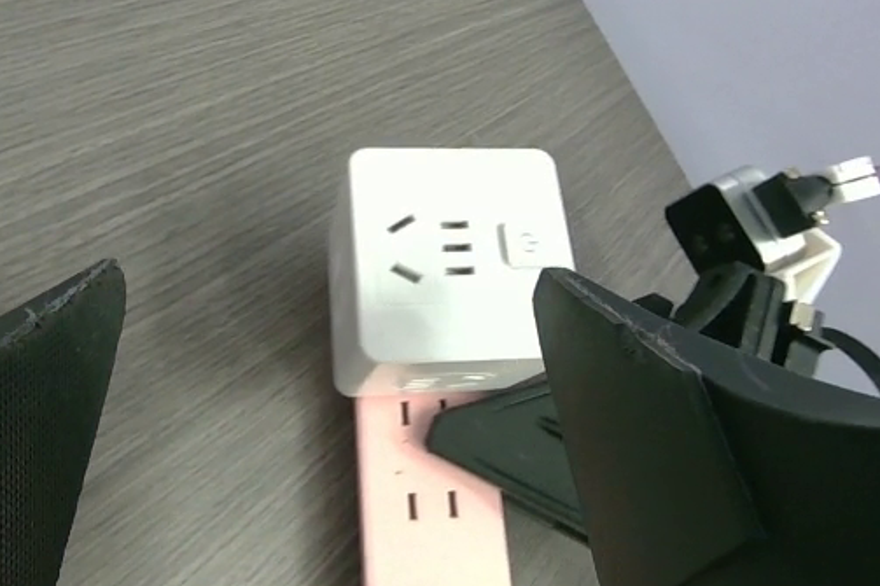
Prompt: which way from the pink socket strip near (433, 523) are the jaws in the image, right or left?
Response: left

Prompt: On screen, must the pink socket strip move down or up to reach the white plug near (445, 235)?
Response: up

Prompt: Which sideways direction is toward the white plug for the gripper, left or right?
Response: right

